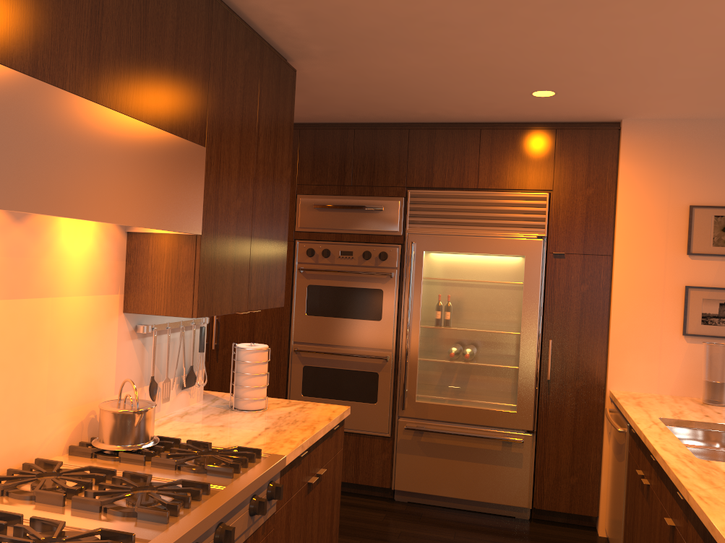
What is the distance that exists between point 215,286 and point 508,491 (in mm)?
2628

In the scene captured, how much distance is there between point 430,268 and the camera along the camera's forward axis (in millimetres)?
4288

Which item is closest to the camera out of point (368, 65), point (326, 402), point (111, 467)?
point (111, 467)

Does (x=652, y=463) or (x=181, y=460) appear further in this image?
(x=652, y=463)

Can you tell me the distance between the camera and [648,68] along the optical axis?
118 inches

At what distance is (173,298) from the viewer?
2.35 meters

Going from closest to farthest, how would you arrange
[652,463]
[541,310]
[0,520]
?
[0,520], [652,463], [541,310]

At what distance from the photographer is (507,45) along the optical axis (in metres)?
2.79

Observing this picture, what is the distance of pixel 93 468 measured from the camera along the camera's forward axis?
1930mm

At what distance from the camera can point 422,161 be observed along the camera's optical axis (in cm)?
431

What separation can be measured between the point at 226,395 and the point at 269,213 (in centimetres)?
96

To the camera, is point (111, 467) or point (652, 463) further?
point (652, 463)

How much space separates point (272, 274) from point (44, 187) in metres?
1.53

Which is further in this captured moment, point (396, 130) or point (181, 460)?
point (396, 130)

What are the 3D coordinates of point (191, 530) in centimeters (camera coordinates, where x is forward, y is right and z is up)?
(159, -42, -64)

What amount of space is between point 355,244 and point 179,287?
2.16 meters

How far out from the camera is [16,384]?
1909mm

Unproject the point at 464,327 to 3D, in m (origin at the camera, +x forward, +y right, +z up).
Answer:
(4.23, 0.67, -0.37)

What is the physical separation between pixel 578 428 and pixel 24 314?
10.9 feet

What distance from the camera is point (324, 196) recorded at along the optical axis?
4.46 meters

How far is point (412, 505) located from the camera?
4.34 meters

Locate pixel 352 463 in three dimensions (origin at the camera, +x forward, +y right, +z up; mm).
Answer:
(4408, -70, -1319)

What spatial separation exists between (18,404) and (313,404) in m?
1.45
